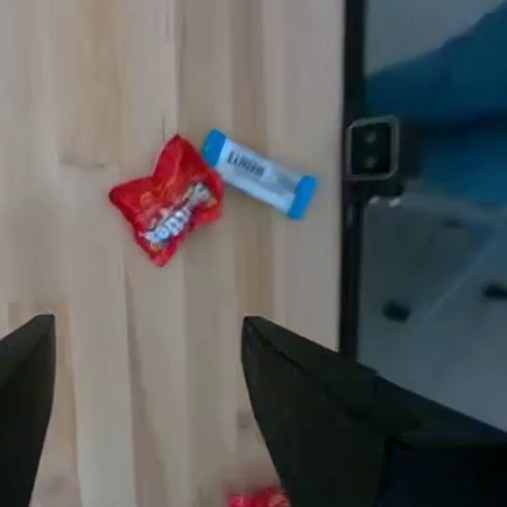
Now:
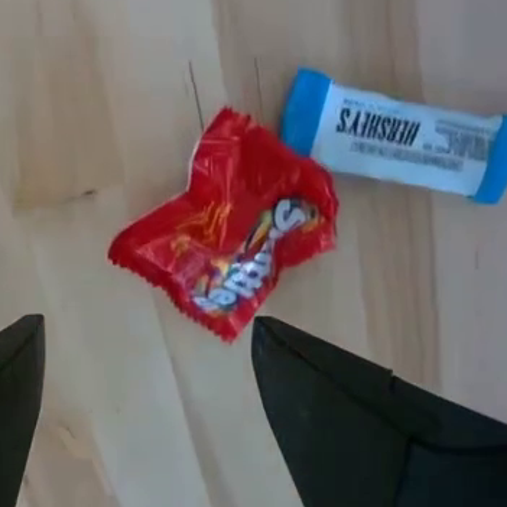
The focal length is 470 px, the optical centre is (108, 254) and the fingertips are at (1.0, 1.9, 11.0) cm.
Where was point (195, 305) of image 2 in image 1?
[146, 239]
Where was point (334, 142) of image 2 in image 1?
[225, 167]
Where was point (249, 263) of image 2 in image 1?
[179, 211]
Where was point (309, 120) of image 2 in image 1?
[215, 154]
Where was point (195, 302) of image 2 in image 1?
[147, 237]
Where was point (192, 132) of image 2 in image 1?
[158, 148]
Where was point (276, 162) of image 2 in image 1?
[198, 164]
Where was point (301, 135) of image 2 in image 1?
[210, 159]
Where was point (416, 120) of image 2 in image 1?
[263, 166]
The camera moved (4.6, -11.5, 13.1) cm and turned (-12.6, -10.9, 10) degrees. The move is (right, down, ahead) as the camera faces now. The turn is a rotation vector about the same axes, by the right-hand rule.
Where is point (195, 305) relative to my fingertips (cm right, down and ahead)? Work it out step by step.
Match in image 1: (146, 239)
Lens distortion: small
Corrected for the turn = (146, 239) rotated by (12.6, 10.9, -10) degrees = (228, 116)
Parallax in y = 116 - 305 = -189 px
Pixels from centre = 116 - 254 = -138 px
Depth = (focal length · move down - pixels from centre · move ahead) / parallax = (470 · (-11.5) - (-138) · 13.1) / (-189) = (-5405 - (-1807.8)) / (-189) = -3597.2 / (-189) = 19.0 cm
Right of the camera = (x - centre x) · depth / focal length = (195 - 108) · 19.0 / 470 = 3.5 cm
Down from the camera = (y - centre y) · depth / focal length = (305 - 254) · 19.0 / 470 = 2.1 cm
Offset = (right, down, depth) - fingertips = (3.5, 2.1, 19.0) - (1.0, 1.9, 11.0) = (2.5, 0.2, 8.0) cm
Between the fingers? no
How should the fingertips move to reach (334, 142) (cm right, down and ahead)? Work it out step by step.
Match in image 1: (225, 167)
Lens distortion: small
Corrected for the turn = (225, 167) rotated by (12.6, 10.9, -10) degrees = (309, 12)
Parallax in y = 12 - 142 = -130 px
Pixels from centre = 12 - 254 = -242 px
Depth = (focal length · move down - pixels from centre · move ahead) / parallax = (470 · (-11.5) - (-242) · 13.1) / (-130) = (-5405 - (-3170.2)) / (-130) = -2234.8 / (-130) = 17.2 cm
Right of the camera = (x - centre x) · depth / focal length = (334 - 108) · 17.2 / 470 = 8.3 cm
Down from the camera = (y - centre y) · depth / focal length = (142 - 254) · 17.2 / 470 = -4.1 cm
Offset = (right, down, depth) - fingertips = (8.3, -4.1, 17.2) - (1.0, 1.9, 11.0) = (7.3, -6.0, 6.2) cm
Between the fingers? no
